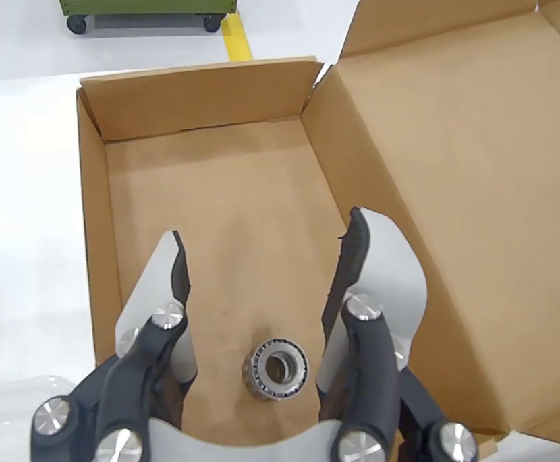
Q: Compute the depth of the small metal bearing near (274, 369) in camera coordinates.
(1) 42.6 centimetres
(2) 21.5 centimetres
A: 2
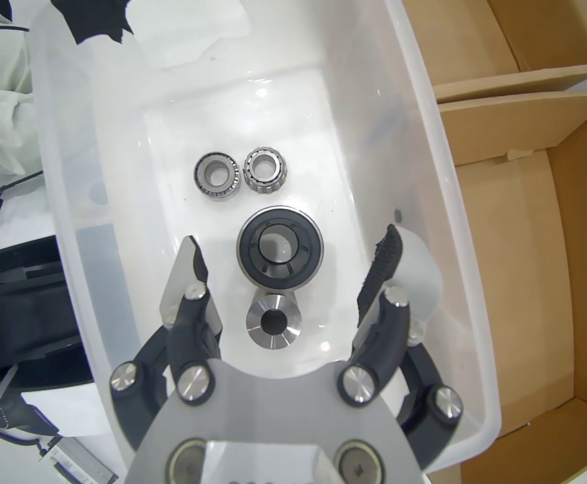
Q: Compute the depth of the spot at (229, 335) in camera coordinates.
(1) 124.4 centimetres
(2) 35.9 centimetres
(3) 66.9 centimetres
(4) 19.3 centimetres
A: 4
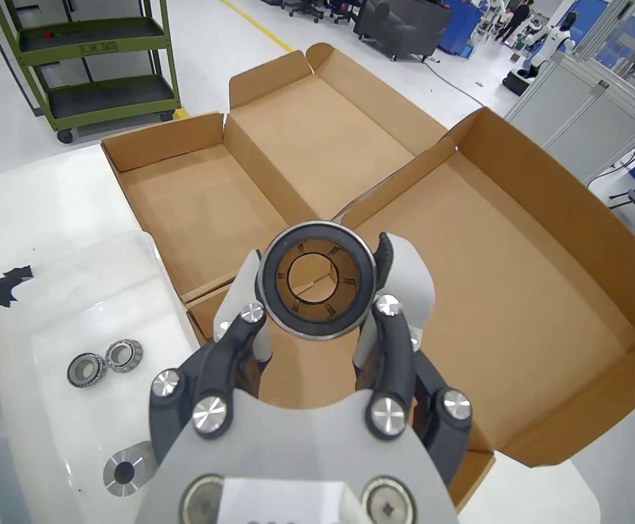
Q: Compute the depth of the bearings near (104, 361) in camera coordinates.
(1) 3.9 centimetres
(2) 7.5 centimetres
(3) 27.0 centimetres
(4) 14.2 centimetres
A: 3
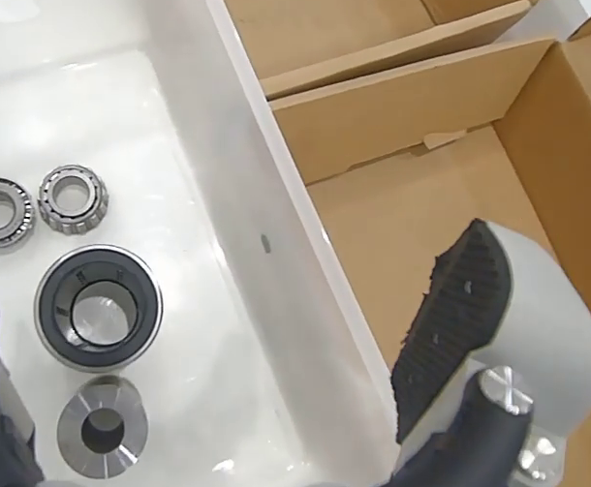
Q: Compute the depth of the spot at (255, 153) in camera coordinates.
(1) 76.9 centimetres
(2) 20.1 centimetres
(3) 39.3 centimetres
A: 2
